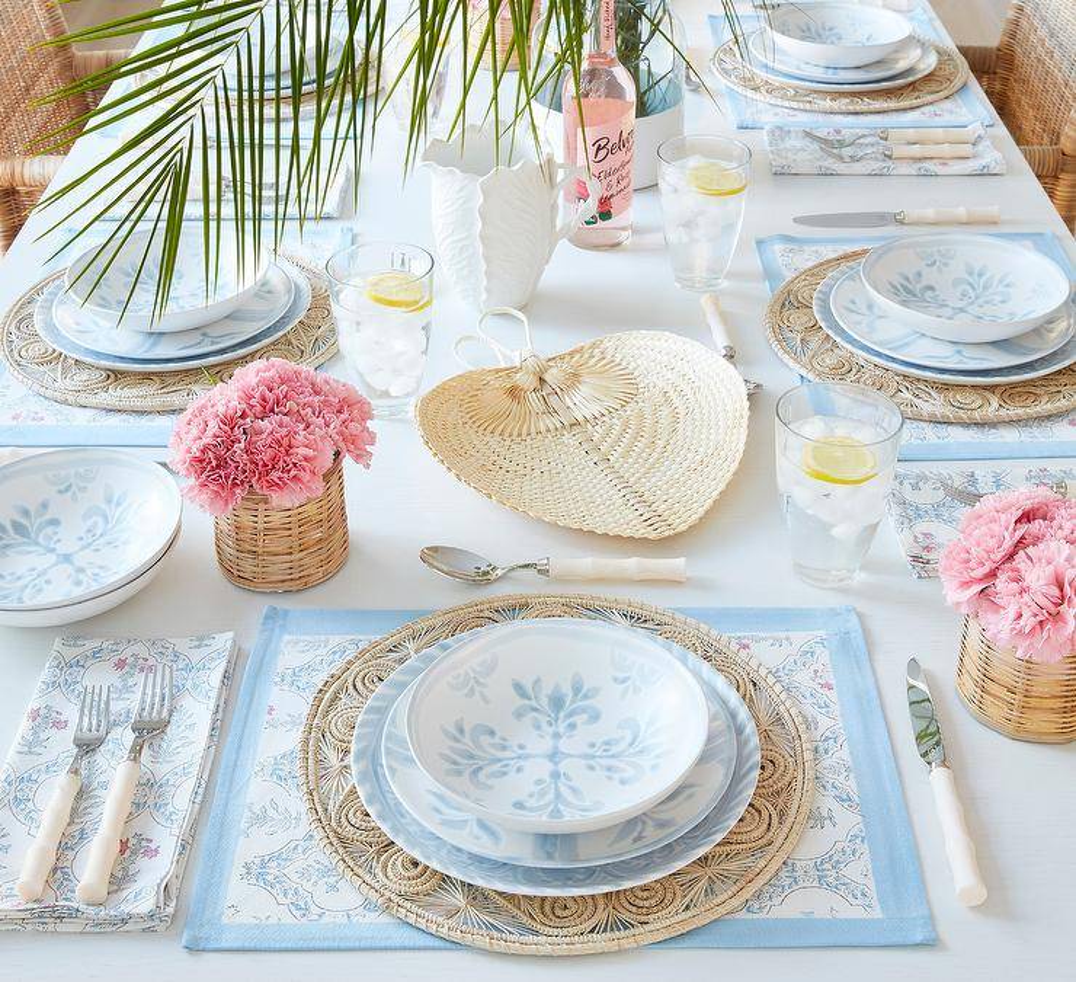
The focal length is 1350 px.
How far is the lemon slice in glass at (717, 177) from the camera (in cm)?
133.0
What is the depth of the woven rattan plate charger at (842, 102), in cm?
176.6
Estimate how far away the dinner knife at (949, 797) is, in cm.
81.2
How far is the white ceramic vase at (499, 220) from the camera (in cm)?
129.4
